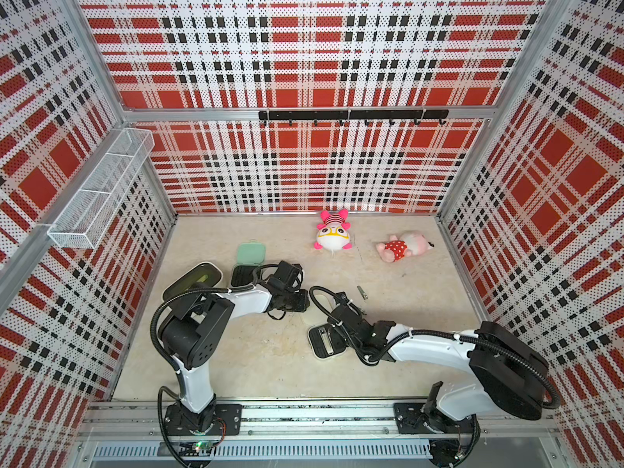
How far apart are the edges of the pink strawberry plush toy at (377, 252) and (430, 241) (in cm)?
20.3
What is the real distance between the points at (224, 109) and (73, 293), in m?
0.673
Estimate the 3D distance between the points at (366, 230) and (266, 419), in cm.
77.0
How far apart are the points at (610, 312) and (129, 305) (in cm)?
129.0
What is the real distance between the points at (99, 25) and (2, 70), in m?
0.304
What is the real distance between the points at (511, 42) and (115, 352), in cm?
146.0
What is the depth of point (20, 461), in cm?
58.7
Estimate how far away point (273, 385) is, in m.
0.816
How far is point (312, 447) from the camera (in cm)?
87.4
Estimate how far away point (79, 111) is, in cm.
75.4
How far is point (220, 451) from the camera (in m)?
0.712
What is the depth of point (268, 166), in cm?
110.8
